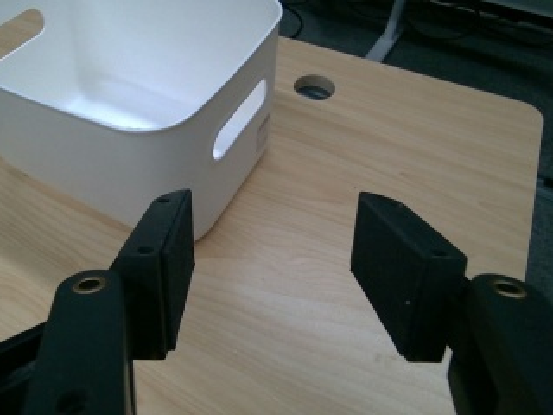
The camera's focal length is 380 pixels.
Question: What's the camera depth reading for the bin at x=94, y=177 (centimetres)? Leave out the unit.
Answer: 27.3

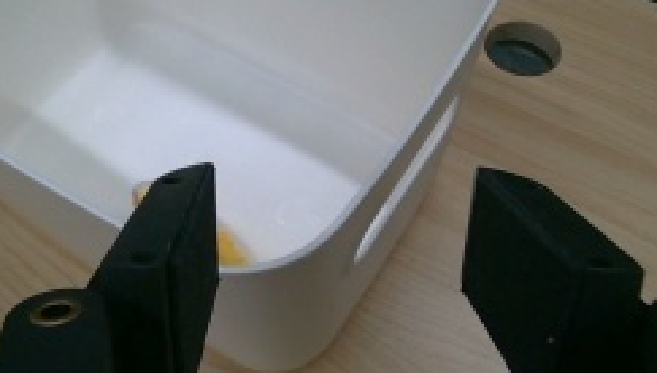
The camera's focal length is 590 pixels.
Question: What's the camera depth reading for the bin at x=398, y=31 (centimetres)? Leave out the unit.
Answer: 29.8

